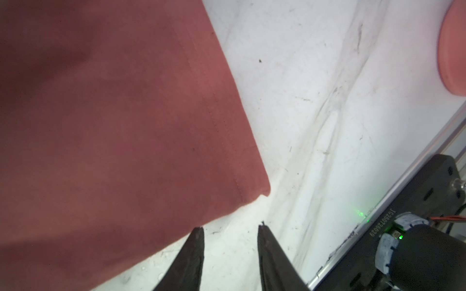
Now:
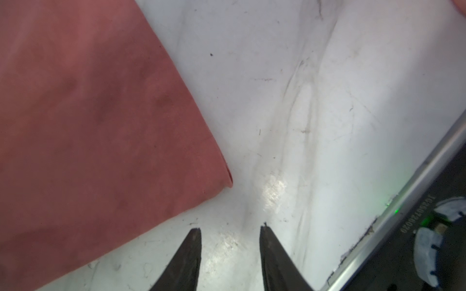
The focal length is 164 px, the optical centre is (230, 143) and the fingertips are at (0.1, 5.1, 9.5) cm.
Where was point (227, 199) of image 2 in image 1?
[252, 210]
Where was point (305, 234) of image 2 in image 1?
[308, 238]
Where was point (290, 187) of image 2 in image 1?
[305, 200]
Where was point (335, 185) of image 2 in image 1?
[337, 200]
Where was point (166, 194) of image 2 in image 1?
[200, 200]
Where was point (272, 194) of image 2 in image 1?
[290, 205]
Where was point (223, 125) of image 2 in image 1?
[260, 137]
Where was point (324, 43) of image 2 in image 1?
[355, 75]
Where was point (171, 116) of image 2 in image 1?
[215, 118]
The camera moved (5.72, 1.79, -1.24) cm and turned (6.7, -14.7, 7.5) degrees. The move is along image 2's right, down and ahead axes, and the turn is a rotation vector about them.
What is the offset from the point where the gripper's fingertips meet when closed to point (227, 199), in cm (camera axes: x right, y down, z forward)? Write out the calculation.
Same point in image 1: (252, 210)
Lens distortion: small
Corrected for the turn = (252, 210) rotated by (-6.7, 14.7, -7.5) degrees = (312, 233)
Parallax in x = 312 − 227 = 85 px
Pixels from centre = 312 − 230 = 82 px
Depth = (focal length × move right − pixels from centre × move ahead) ÷ parallax = (164 × 5.72 − 82 × (-1.24)) ÷ 85 = (938.08 − (-101.68)) ÷ 85 = 1039.76 ÷ 85 = 12.2 cm
Right of the camera ≈ -0.2 cm
Down from the camera ≈ 3.9 cm
Offset = (right, down, depth) − fingertips = (-0.2, 3.9, 12.2) − (0.1, 5.1, 9.5) = (-0.3, -1.2, 2.7) cm
If I closed now, would that point be between the fingertips? no
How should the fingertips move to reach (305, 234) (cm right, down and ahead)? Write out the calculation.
Same point in image 1: (308, 238)
Lens distortion: small
Corrected for the turn = (308, 238) rotated by (-6.7, 14.7, -7.5) degrees = (397, 271)
Parallax in x = 397 − 305 = 92 px
Pixels from centre = 397 − 230 = 167 px
Depth = (focal length × move right − pixels from centre × move ahead) ÷ parallax = (164 × 5.72 − 167 × (-1.24)) ÷ 92 = (938.08 − (-207.08)) ÷ 92 = 1145.16 ÷ 92 = 12.4 cm
Right of the camera ≈ 5.7 cm
Down from the camera ≈ 6.4 cm
Offset = (right, down, depth) − fingertips = (5.7, 6.4, 12.4) − (0.1, 5.1, 9.5) = (5.6, 1.3, 2.9) cm
If I closed now, would that point be between the fingertips? no
